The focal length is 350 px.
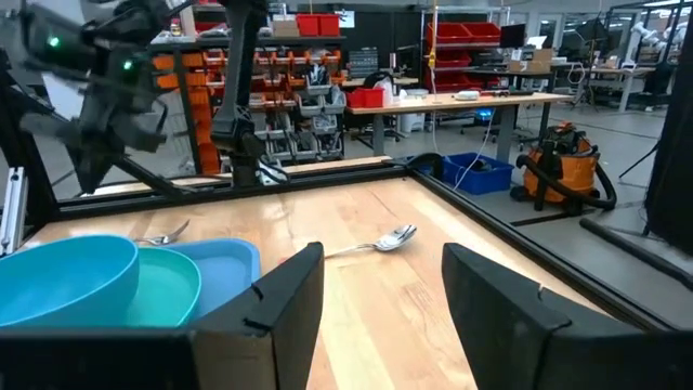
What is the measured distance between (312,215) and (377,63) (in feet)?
14.715

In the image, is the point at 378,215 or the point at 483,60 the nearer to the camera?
the point at 378,215

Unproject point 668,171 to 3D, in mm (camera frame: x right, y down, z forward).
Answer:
(1921, -150, 2073)

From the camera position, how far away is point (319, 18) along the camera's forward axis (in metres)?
2.186

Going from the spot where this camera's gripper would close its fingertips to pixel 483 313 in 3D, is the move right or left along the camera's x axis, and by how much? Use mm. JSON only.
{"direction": "right", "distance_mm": 20}

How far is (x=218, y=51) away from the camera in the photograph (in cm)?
242.9

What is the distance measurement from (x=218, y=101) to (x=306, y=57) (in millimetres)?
727

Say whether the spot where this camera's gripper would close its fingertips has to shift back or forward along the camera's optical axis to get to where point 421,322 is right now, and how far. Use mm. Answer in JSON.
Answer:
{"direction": "forward", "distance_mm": 263}

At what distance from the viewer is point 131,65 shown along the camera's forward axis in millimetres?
464

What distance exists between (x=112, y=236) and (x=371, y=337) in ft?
0.988

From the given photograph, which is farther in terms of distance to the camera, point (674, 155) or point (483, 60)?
point (483, 60)

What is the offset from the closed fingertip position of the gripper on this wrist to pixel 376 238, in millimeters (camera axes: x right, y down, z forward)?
(33, 47, 436)

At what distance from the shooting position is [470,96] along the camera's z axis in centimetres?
269.3

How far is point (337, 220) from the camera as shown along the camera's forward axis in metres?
0.611

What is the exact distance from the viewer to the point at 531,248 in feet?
1.567

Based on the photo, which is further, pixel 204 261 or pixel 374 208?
pixel 374 208

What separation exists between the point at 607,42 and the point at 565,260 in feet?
19.803

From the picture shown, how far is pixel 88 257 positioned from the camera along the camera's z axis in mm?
381

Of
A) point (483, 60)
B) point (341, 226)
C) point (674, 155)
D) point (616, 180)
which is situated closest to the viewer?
point (341, 226)

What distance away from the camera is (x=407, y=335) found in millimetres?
354

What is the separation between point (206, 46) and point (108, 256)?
7.940ft

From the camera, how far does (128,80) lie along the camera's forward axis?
1.515 ft

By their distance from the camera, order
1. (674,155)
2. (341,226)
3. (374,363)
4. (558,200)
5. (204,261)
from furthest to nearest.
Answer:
(558,200) → (674,155) → (341,226) → (204,261) → (374,363)

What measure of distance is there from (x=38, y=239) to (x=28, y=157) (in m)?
0.144

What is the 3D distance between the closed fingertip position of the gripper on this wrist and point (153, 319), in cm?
35.6

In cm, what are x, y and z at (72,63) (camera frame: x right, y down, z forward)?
(-34.6, -16.7, 43.4)

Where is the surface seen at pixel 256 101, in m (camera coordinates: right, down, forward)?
(-0.590, -0.613, 2.245)
